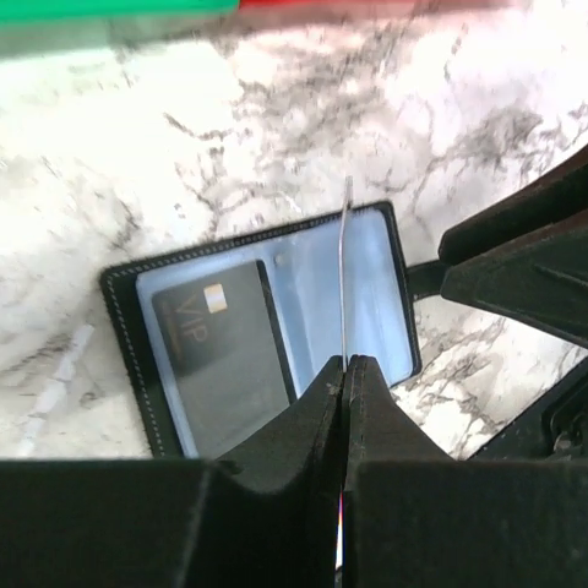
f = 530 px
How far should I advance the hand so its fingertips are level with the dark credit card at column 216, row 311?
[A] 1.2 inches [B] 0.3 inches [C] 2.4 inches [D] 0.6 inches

C

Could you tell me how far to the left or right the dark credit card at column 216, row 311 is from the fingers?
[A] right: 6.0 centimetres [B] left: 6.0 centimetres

B

